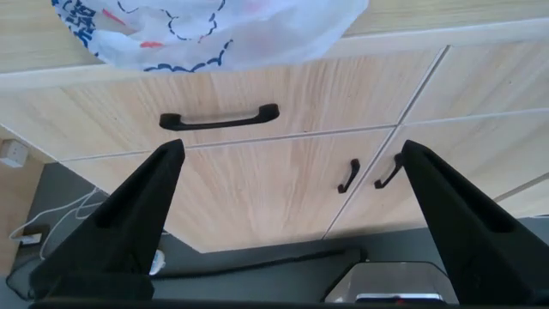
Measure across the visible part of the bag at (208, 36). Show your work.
Actual size ≈ 19.0 cm
Endpoints: (76, 36), (340, 36)
Size in the image = 340 - 76 = 264 px
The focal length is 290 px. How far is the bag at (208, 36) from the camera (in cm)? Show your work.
Depth = focal length · actual size / size in the image = 290 · 19.0 / 264 = 20.9 cm
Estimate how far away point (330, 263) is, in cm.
98.9
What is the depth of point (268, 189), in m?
0.527
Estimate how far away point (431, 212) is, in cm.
11.1
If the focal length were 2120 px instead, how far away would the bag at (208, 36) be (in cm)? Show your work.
Depth = focal length · actual size / size in the image = 2120 · 19.0 / 264 = 152.6 cm
